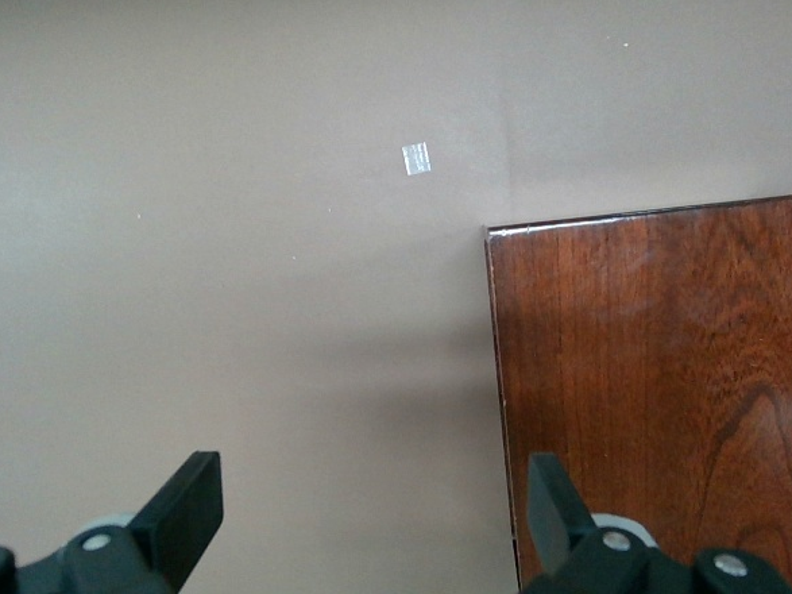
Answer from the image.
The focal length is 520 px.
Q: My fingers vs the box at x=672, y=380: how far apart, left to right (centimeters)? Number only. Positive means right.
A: 17.6
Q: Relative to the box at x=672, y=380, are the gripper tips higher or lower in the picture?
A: lower
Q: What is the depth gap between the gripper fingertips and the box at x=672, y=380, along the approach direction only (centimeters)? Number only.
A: 15.9
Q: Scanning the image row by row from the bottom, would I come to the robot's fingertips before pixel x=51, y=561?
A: no
